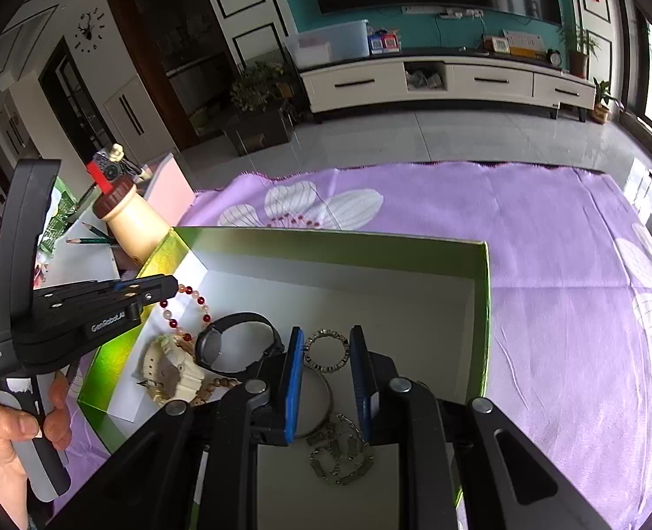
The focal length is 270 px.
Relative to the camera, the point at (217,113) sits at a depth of 265.8 cm.
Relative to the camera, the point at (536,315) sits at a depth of 16.6 cm.
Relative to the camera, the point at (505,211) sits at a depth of 23.8 cm.
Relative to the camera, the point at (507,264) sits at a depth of 20.2 cm.
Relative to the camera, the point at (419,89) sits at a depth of 127.8 cm.
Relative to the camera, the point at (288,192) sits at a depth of 35.1 cm.
